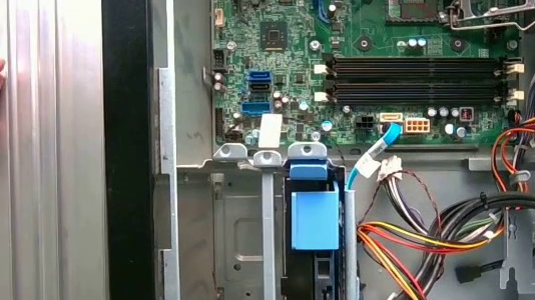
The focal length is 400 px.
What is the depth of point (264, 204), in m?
0.181
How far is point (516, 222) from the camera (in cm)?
27.7
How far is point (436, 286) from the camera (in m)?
0.336
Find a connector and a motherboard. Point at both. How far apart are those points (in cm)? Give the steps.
Connector: pixel (415, 125), depth ~ 31.0 cm
Motherboard: pixel (337, 40), depth ~ 31.3 cm
Gap in the image plane ~ 9.1 cm
Depth gap = 31.3 - 31.0 = 0.3 cm
Distance = sqrt(gap in the image plane**2 + depth gap**2) = sqrt(9.1**2 + 0.3**2) = 9.1 cm
